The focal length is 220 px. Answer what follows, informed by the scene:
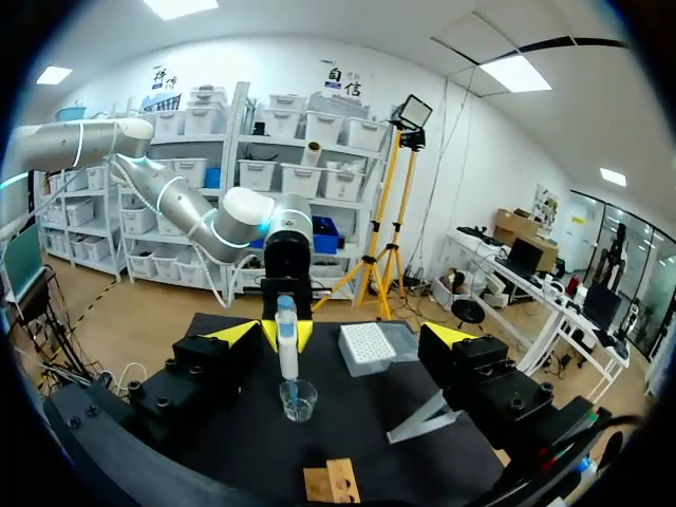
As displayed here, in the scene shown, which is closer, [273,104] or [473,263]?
[273,104]

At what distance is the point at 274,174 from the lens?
165.3cm

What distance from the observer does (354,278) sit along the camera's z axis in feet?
7.51

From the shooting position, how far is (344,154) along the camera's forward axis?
1837 millimetres

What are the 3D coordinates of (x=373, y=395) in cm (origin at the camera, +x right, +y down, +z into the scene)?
(7.0, 33.8, 42.4)

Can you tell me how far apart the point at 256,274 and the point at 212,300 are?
496 millimetres

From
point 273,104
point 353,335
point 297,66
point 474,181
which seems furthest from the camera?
point 474,181

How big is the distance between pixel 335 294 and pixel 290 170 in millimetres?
1224

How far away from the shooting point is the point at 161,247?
5.387 ft

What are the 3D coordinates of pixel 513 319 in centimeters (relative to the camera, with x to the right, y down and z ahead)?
(216.2, 91.2, 209.1)

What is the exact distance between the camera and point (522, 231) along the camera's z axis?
250.0 cm

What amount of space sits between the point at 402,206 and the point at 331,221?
27.30 inches

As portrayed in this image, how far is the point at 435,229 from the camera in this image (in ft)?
8.41

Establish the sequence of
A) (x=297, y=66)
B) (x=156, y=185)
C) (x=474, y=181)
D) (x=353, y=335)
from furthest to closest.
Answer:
(x=474, y=181), (x=297, y=66), (x=353, y=335), (x=156, y=185)

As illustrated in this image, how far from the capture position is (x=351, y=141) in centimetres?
154.0

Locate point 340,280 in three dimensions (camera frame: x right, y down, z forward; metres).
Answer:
(-0.018, 0.280, 1.879)

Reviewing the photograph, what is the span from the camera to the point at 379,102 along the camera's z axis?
6.232 ft

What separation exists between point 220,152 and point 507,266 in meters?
2.77

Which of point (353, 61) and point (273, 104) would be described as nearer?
point (273, 104)

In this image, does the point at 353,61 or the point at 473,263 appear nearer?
the point at 353,61

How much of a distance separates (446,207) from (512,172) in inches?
58.58

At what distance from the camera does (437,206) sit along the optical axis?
2454 mm

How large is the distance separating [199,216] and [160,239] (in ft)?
5.48
